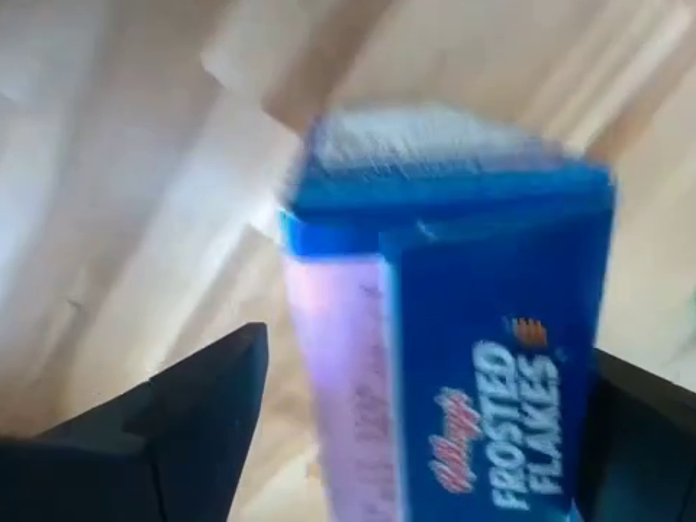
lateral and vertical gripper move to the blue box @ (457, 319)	Right 0.00 m; up 0.03 m.
